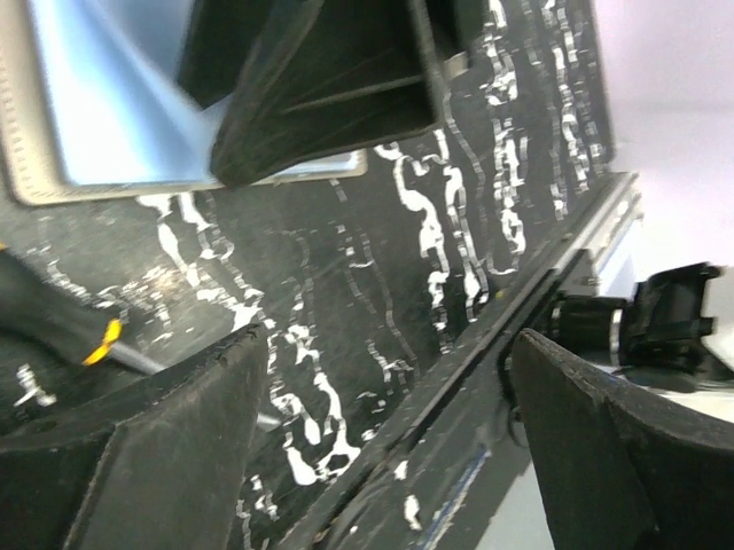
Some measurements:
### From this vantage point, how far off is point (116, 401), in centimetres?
9.1

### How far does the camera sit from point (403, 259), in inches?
12.0

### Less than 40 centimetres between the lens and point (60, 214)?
Yes

